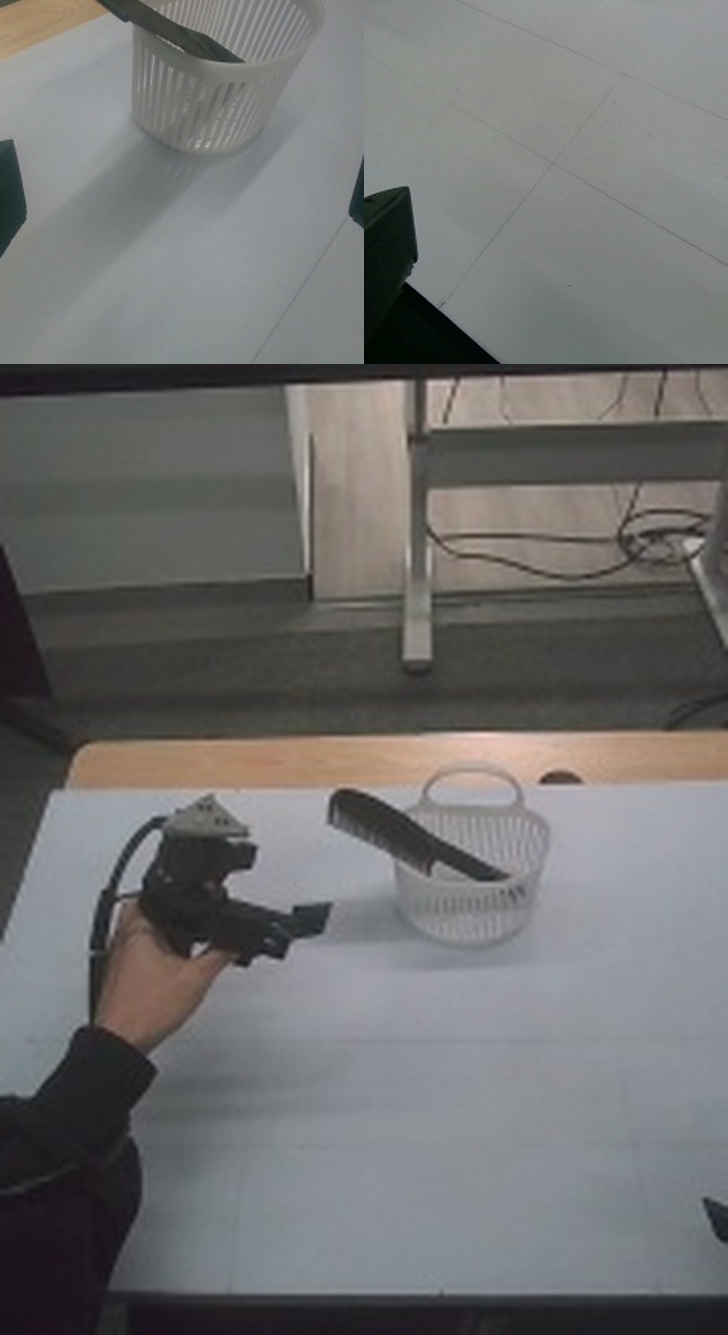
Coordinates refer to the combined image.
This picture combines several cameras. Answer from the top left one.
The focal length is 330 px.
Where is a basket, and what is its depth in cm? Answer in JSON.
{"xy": [225, 71], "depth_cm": 17.8}
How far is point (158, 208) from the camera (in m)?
0.230
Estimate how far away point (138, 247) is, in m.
0.213
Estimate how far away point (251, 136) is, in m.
0.258
